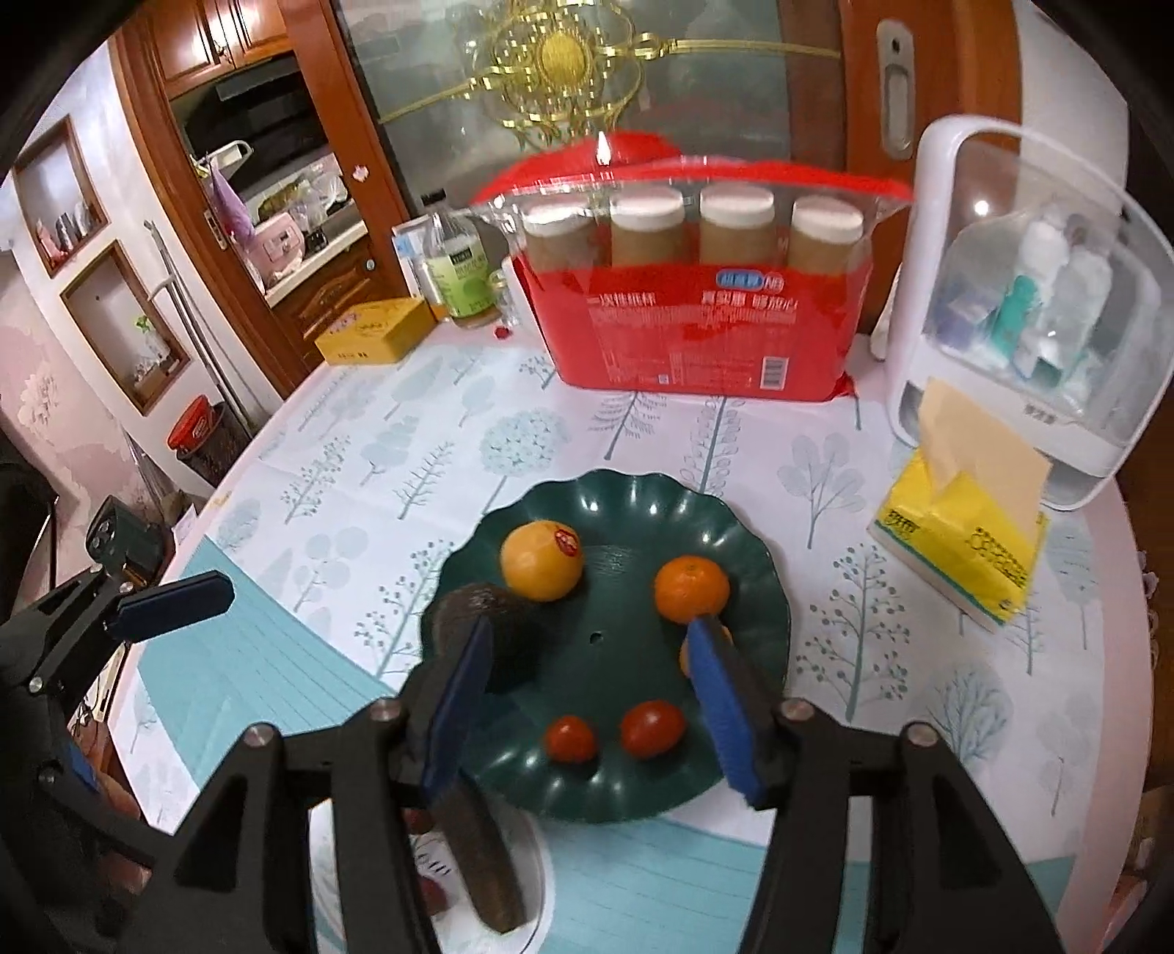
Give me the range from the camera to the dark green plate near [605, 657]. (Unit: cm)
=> 27.5 centimeters
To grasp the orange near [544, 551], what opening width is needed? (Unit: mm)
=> 54 millimeters
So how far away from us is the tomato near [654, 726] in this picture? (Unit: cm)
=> 22.2 centimeters
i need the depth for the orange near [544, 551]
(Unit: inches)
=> 11.0 inches
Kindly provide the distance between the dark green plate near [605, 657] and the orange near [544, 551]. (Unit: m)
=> 0.079 meters
